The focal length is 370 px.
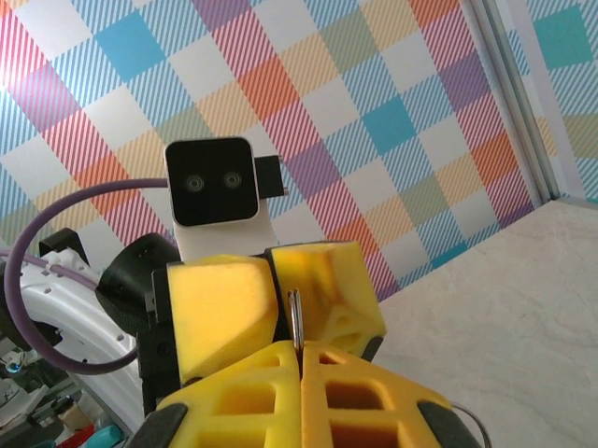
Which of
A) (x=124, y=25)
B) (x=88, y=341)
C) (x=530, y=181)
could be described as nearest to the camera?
(x=88, y=341)

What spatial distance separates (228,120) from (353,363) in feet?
2.15

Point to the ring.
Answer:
(296, 318)

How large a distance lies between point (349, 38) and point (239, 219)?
0.61 m

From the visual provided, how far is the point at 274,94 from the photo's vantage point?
2.230ft

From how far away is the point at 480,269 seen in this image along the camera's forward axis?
672 mm

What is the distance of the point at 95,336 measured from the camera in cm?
31.1

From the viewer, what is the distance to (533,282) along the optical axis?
57.9 centimetres

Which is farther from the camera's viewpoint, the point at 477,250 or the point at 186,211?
the point at 477,250

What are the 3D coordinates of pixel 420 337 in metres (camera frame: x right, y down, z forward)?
(0.207, 0.184, 0.599)

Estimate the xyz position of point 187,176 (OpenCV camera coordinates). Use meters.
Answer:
(-0.051, -0.023, 0.174)

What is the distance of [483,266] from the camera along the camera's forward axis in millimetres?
677

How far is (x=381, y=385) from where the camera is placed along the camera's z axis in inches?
2.71

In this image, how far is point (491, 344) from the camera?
0.52m

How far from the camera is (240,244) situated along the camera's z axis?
182 mm

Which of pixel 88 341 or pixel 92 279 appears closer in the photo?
pixel 88 341

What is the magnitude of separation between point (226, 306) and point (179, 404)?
32 millimetres

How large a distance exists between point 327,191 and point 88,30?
1.658ft
